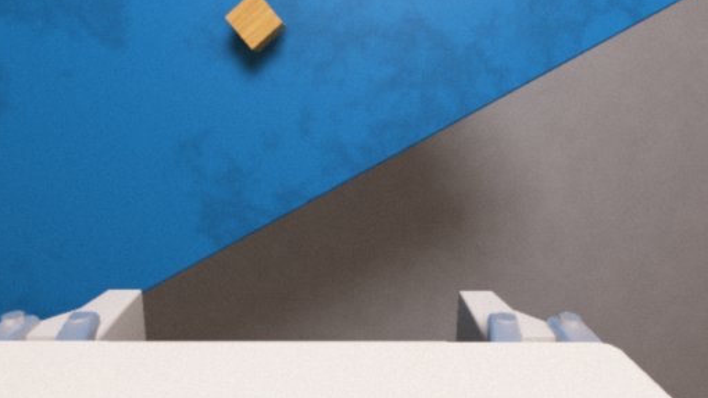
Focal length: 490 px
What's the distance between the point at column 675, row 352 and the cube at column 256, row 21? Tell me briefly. That's roughly 1.425 meters.
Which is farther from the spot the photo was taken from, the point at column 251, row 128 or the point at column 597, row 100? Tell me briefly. The point at column 597, row 100 is the farther one.
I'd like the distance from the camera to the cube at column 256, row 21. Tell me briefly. 0.385 meters.
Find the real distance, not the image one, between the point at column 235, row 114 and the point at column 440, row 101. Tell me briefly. roughly 0.180 meters
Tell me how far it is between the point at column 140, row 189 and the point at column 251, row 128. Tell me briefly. Close to 0.117 meters.
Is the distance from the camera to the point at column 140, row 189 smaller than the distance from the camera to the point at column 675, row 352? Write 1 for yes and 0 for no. 1
